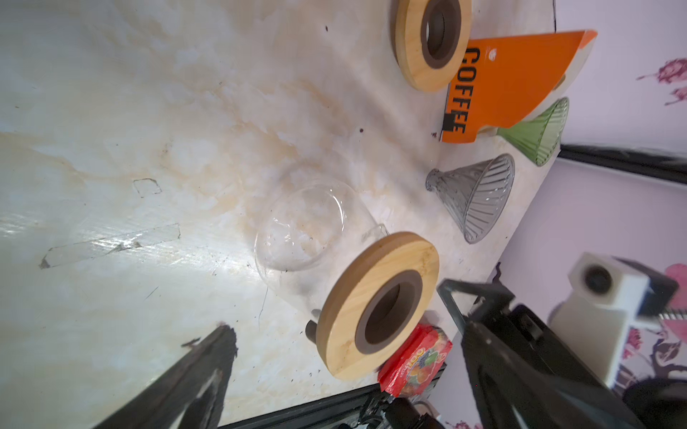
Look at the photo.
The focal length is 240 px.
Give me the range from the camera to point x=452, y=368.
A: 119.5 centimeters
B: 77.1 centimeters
B
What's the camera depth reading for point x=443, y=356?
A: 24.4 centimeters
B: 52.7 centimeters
B
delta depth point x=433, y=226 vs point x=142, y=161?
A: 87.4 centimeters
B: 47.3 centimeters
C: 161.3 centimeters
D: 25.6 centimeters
D
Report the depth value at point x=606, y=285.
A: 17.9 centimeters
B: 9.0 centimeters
A
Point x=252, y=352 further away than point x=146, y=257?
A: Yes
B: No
A
